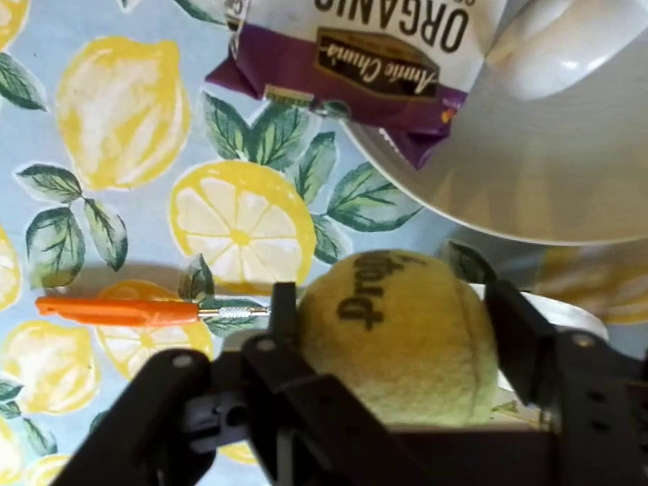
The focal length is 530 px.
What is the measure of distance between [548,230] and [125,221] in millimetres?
214

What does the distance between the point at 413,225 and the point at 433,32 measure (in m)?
0.10

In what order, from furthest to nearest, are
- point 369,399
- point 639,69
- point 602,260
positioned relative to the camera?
point 602,260
point 639,69
point 369,399

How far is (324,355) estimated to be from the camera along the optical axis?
142 mm

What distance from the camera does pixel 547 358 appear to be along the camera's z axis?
12.7 centimetres

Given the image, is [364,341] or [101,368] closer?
[364,341]

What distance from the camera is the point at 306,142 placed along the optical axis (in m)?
0.26

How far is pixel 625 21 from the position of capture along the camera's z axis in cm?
13.7

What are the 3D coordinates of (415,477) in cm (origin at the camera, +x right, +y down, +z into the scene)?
(1.3, 3.3, 7.4)

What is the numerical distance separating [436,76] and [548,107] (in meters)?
0.07

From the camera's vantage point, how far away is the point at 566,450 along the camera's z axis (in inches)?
3.16

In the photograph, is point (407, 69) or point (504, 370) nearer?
point (504, 370)

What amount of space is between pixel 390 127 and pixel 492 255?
0.369 feet

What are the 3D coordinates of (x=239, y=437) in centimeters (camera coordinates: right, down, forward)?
(-1.9, 4.4, 11.8)

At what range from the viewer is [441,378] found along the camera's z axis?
0.464ft

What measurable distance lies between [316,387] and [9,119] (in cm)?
25.8

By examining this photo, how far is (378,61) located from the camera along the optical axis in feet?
0.58

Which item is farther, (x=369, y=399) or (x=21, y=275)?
(x=21, y=275)

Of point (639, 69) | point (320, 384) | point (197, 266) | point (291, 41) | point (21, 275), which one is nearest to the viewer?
point (320, 384)

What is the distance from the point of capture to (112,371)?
33.0 centimetres

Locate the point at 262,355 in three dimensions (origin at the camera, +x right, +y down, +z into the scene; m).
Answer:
(-0.014, 0.025, 0.118)

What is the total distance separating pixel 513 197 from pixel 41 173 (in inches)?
9.60

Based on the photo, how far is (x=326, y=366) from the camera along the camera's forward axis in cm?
14.1
